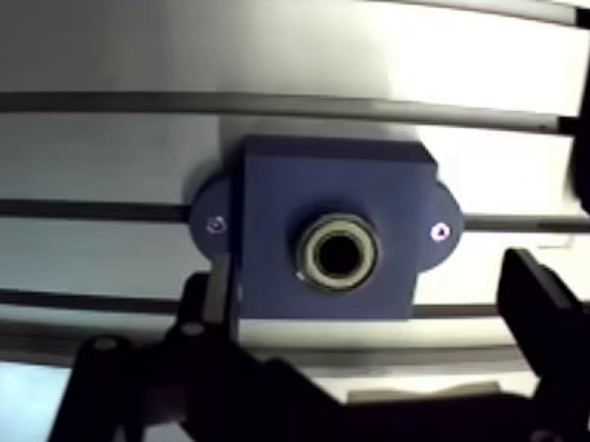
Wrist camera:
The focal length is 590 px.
(1) Is the separation between the slotted aluminium tabletop seen at <80, 60> and the camera under 400 millimetres? Answer in JSON.
Solution: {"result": true}
(2) Give an estimate of the distance between the slotted aluminium tabletop seen at <80, 60> and the metal bearing seen at <338, 250>. Give it in millimetres. A rough figure will do. Answer in JSON.
Solution: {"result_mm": 129}
(3) Estimate the true distance between the point at <398, 284> and the point at <110, 20>. Give it in millimetres. A rough figure will do. Answer in JSON.
Solution: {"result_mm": 160}
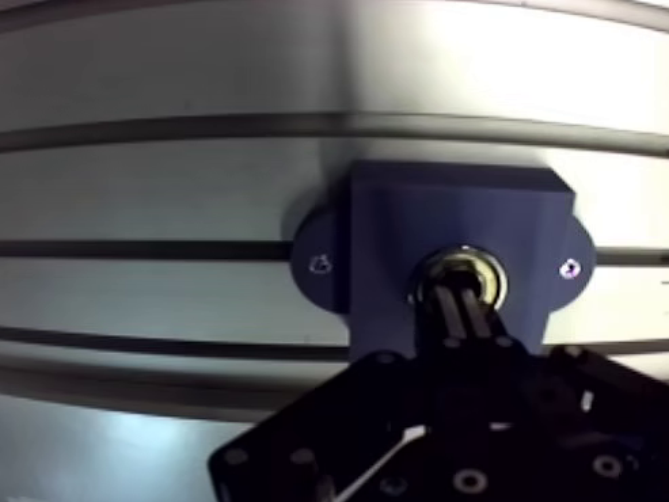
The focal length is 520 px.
(4) Is the separation between the bearing seen at <466, 259> and the camera under 110 millimetres? Answer in JSON.
Solution: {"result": false}
(5) Give an estimate of the distance between the bearing seen at <466, 259> and the point at <16, 168>. Give it in millimetres. A rough figure will do. Answer in JSON.
Solution: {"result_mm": 183}
(6) Estimate the true distance between the point at <76, 49> and the slotted counter seen at <128, 174>. Give it in millimetres. A rough figure will do. Answer in JSON.
Solution: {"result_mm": 53}
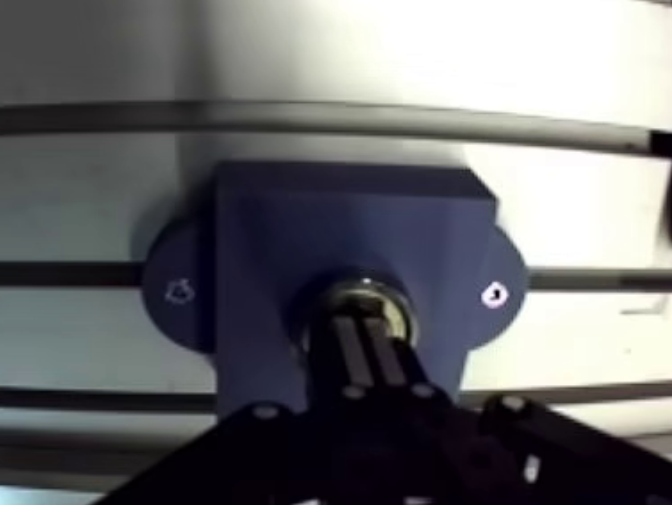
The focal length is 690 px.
(7) Is the separation between the metallic bearing seen at <403, 314> and the camera under 300 millimetres? Answer in JSON.
Solution: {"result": true}
(8) Give an estimate of the distance between the metallic bearing seen at <403, 314> and the point at <32, 154>. Give it in millimetres. A rough figure will do. Answer in JSON.
Solution: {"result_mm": 114}
(9) Estimate the true distance between the point at <417, 320> and the dark blue housing seen at <353, 223>. Give it in millimetres. A rough figure will do. Answer in JSON.
Solution: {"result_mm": 35}
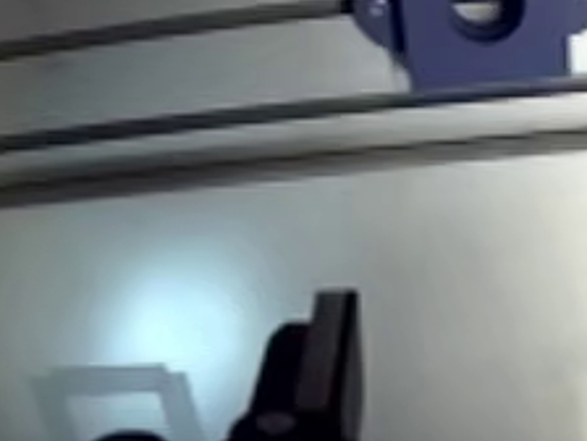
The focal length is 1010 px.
(10) Is the separation between the smooth plate seen at <452, 255> and the camera under 1100 millimetres? Answer in JSON.
Solution: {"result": true}
(11) Give an estimate of the distance between the housing seen at <480, 1> and the smooth plate seen at <452, 255>. Give it in millimetres. A rough figure will do. Answer in JSON.
Solution: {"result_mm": 132}
(12) Estimate the true distance between the point at <87, 381> and the point at <208, 177>. Give it in millimetres. A rough figure will do. Answer in JSON.
Solution: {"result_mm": 151}
